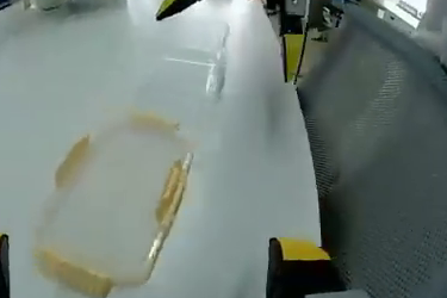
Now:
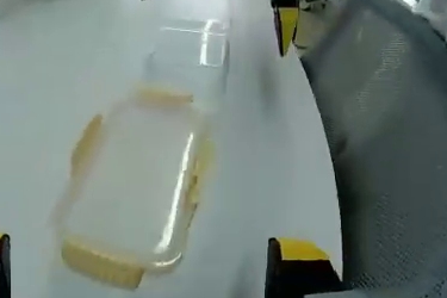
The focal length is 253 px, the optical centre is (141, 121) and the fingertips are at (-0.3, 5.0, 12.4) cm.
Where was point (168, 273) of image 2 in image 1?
[139, 287]
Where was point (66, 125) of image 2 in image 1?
[58, 144]
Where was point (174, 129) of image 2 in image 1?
[158, 153]
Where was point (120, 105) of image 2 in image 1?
[111, 128]
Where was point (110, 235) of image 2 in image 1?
[88, 248]
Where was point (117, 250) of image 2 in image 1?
[93, 262]
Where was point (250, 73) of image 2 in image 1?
[242, 102]
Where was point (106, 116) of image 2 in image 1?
[94, 137]
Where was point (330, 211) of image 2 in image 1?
[312, 239]
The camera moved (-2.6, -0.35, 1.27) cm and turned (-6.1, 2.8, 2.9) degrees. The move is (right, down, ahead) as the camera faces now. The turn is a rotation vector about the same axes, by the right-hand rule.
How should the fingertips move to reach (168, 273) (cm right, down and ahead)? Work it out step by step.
Match in image 1: (139, 287)
Lens distortion: too large to triangulate
Estimated depth: about 16.2 cm
Right of the camera: about 2.0 cm
Down from the camera: about 11.2 cm
Offset = (right, down, depth) - fingertips = (2.0, 11.2, 16.2) - (-0.3, 5.0, 12.4) = (2.3, 6.2, 3.8) cm
Would closing now pinch that exact spot? no
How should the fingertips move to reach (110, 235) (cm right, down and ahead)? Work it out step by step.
Match in image 1: (88, 248)
Lens distortion: too large to triangulate
Estimated depth: about 18.6 cm
Right of the camera: about -2.5 cm
Down from the camera: about 9.0 cm
Offset = (right, down, depth) - fingertips = (-2.5, 9.0, 18.6) - (-0.3, 5.0, 12.4) = (-2.2, 4.0, 6.2) cm
Would closing now pinch that exact spot? no
